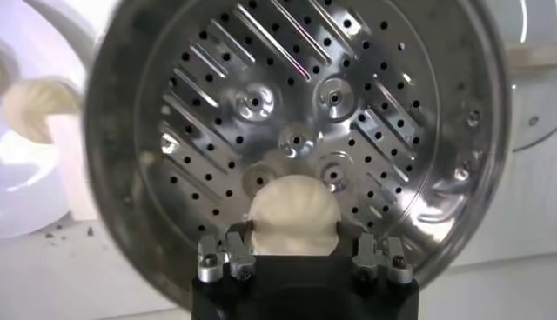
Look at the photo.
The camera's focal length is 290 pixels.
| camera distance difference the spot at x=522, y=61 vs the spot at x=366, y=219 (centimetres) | 10.1 |
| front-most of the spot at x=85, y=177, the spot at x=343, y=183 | spot at x=85, y=177 |
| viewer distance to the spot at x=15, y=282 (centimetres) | 42.1 |
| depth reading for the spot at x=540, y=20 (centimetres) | 42.0 |
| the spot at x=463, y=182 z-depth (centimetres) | 24.7 |
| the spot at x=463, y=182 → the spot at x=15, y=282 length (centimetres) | 59.5 |
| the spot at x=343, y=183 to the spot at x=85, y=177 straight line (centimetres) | 20.7 |
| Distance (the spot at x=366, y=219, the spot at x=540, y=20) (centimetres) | 41.8 |
